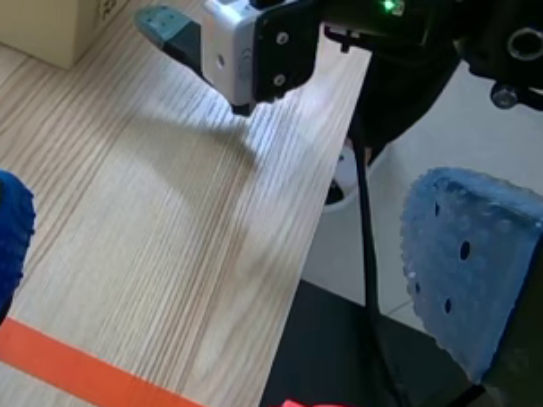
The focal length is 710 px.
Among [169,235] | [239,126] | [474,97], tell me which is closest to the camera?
[169,235]

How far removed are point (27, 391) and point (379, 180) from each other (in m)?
1.196

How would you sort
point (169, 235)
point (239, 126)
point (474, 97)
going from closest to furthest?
point (169, 235)
point (239, 126)
point (474, 97)

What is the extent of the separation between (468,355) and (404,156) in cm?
141.0

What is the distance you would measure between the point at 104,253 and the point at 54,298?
0.119ft

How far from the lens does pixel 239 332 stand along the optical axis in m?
0.348

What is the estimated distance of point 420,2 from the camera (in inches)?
12.08

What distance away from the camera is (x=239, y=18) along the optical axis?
274 millimetres

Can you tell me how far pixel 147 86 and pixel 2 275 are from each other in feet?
1.076

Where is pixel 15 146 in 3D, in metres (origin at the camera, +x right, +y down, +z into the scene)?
(-0.142, -0.032, 0.376)

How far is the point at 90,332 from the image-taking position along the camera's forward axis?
0.324 meters

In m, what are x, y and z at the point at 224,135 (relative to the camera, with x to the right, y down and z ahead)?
(-0.029, -0.041, 0.425)

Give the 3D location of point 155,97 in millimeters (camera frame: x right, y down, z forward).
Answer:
(-72, -65, 428)

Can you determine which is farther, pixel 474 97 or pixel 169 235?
pixel 474 97

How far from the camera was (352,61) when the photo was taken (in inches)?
19.68

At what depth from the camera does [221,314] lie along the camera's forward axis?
350mm

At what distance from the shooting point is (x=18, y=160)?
0.371 metres

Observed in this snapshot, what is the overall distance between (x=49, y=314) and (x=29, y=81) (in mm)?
158

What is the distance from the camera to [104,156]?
1.279 ft

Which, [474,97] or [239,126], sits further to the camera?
[474,97]

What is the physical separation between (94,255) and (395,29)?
17.9 centimetres

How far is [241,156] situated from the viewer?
41.8 centimetres
